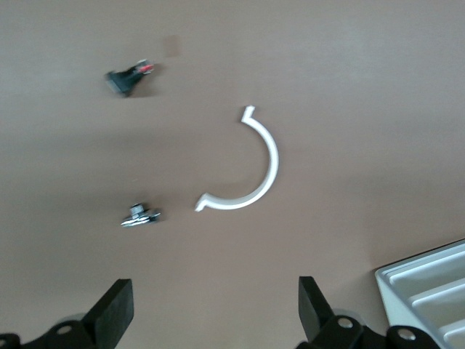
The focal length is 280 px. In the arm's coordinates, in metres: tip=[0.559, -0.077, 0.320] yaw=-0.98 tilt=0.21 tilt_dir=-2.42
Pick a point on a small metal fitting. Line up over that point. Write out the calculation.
Small metal fitting: at (141, 214)
Where the gripper would land: (222, 157)
Error right in the image ≈ -0.143 m
Error up in the image ≈ -0.092 m
Image right, in the arm's axes = (cos(yaw), sin(yaw)) = (cos(-0.98), sin(-0.98)) = (0.557, -0.830)
Image up, in the arm's axes = (-sin(yaw), cos(yaw)) = (0.830, 0.557)
Move = error right * image right + error up * image up = -0.143 * (0.557, -0.830) + (-0.092) * (0.830, 0.557) = (-0.156, 0.067) m
Goal = tip + move = (0.559, -0.077) + (-0.156, 0.067) = (0.403, -0.010) m
Distance to move = sqrt((-0.156)^2 + 0.067^2) = 0.170 m
Lined up before moving (within 0.02 m)? 0.170 >= 0.02, so no
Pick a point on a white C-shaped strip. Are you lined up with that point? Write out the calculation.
White C-shaped strip: at (208, 200)
Where the gripper would land: (222, 157)
Error right in the image ≈ -0.025 m
Error up in the image ≈ -0.070 m
Image right, in the arm's axes = (cos(yaw), sin(yaw)) = (cos(-0.98), sin(-0.98)) = (0.557, -0.830)
Image up, in the arm's axes = (-sin(yaw), cos(yaw)) = (0.830, 0.557)
Move = error right * image right + error up * image up = -0.025 * (0.557, -0.830) + (-0.070) * (0.830, 0.557) = (-0.072, -0.018) m
Goal = tip + move = (0.559, -0.077) + (-0.072, -0.018) = (0.487, -0.095) m
Distance to move = sqrt((-0.072)^2 + (-0.018)^2) = 0.074 m
Lined up (within 0.02 m)? 0.074 >= 0.02, so no
